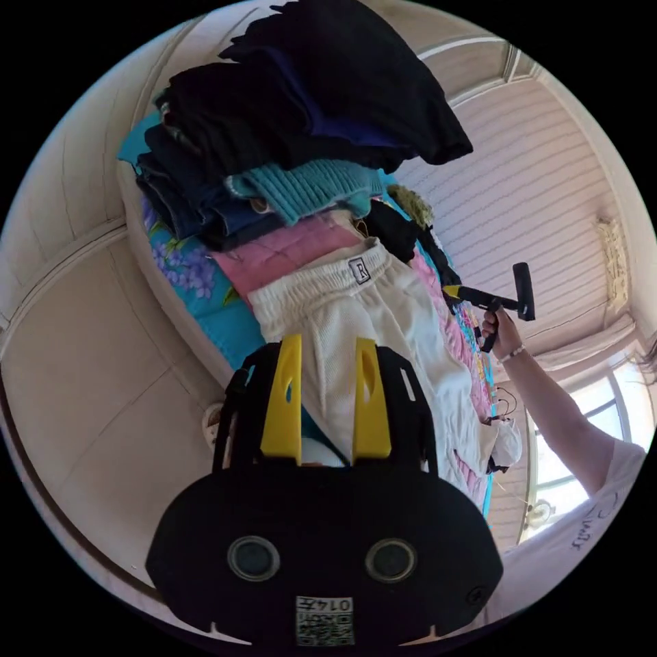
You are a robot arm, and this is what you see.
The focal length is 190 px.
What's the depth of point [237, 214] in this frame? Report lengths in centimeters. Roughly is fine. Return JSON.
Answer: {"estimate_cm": 19}
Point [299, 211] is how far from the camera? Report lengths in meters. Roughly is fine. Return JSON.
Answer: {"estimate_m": 0.19}
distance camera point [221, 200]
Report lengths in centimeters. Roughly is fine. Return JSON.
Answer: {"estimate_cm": 17}
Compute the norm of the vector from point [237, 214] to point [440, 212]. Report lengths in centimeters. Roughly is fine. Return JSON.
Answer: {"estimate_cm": 218}
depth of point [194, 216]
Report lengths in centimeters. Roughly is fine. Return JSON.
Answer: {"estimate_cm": 17}
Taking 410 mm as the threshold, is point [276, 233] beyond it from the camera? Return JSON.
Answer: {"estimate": false}
